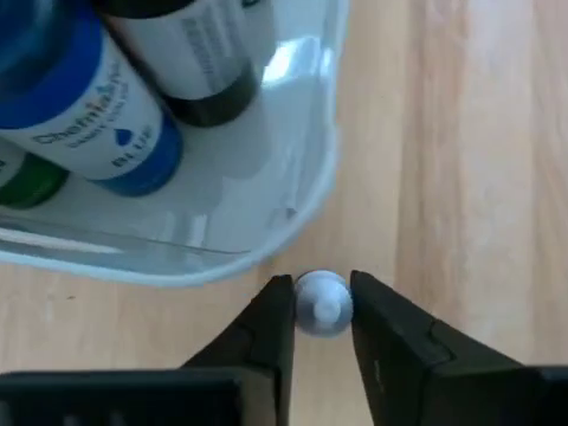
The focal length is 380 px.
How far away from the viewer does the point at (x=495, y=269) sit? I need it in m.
0.131
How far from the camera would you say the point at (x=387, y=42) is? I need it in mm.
145
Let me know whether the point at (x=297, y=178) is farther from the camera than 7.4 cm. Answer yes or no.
Yes
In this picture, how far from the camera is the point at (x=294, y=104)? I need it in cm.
14.1
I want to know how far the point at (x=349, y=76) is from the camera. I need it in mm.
144
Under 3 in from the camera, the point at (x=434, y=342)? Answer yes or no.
Yes
